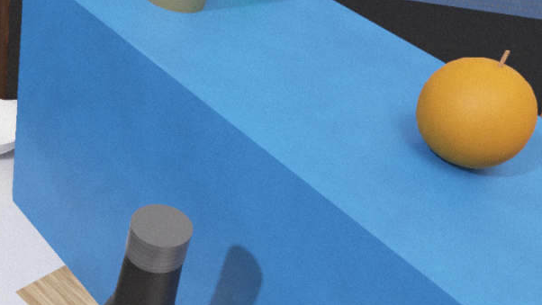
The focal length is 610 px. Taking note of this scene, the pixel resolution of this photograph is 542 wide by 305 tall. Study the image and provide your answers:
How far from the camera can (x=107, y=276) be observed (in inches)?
19.80

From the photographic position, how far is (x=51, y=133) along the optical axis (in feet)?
1.670

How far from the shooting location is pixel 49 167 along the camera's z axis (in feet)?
1.731

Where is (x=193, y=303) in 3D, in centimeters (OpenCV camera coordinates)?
(-5.5, 10.6, 42.7)

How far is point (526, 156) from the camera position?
1.403 feet

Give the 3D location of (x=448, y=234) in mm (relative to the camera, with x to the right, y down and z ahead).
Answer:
(93, 43, 324)

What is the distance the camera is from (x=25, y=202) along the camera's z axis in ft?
1.900

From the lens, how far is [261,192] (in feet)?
1.156

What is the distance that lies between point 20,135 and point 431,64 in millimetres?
372

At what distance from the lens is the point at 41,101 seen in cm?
50.7

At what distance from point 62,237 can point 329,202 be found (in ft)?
1.035

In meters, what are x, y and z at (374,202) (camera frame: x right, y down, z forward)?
(0.055, 0.027, 0.329)

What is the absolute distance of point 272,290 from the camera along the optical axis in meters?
0.366

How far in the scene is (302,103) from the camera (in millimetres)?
400
